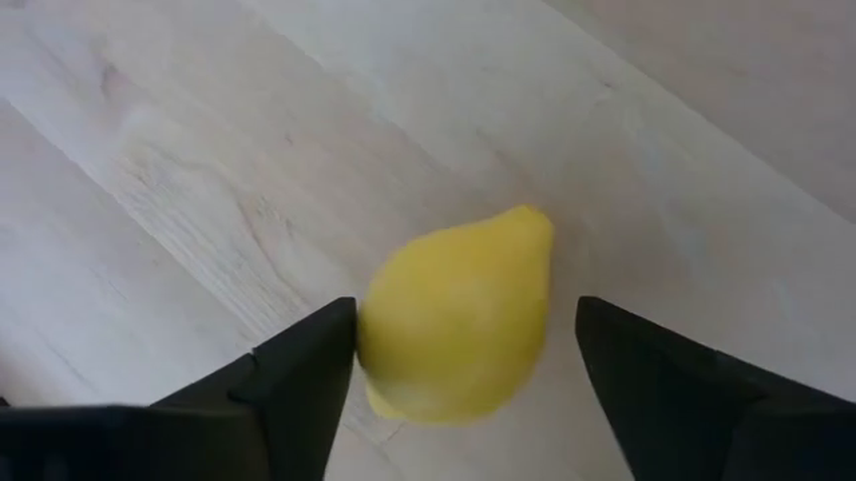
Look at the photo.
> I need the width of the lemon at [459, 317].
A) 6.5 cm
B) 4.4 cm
B) 4.4 cm
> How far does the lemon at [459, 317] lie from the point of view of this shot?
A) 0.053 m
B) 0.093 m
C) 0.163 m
B) 0.093 m
